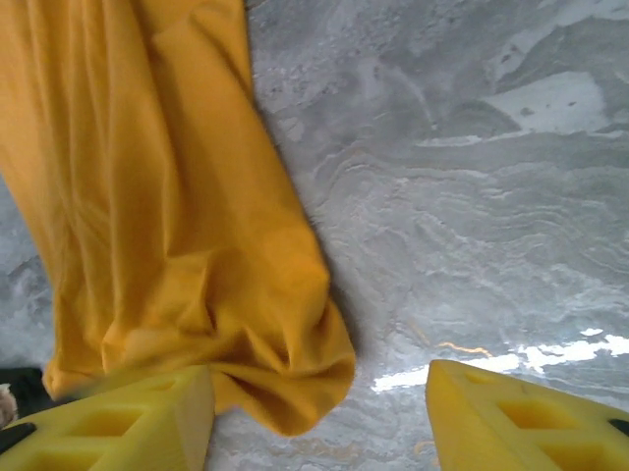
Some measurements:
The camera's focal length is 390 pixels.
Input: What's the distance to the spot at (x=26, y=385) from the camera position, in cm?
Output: 48.6 centimetres
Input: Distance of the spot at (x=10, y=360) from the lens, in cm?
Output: 57.3 centimetres
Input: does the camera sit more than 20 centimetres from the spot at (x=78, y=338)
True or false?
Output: true
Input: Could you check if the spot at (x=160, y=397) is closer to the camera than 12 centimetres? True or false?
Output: true
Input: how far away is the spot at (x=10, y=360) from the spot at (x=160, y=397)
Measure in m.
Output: 0.678 metres
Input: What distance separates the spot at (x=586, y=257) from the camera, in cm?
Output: 13.1 centimetres
